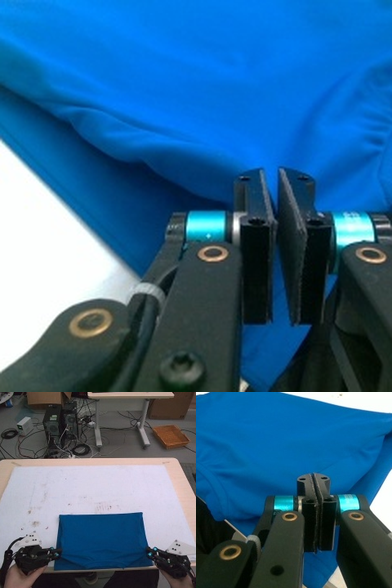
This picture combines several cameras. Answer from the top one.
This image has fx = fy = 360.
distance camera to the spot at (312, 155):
18.4 centimetres
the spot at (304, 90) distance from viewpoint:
20.7 centimetres
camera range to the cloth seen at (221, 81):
20.0 centimetres
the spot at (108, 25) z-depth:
19.8 centimetres
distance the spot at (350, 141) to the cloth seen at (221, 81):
8.0 centimetres
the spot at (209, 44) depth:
21.1 centimetres
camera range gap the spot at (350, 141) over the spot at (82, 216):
4.1 centimetres
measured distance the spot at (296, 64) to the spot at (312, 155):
6.9 centimetres
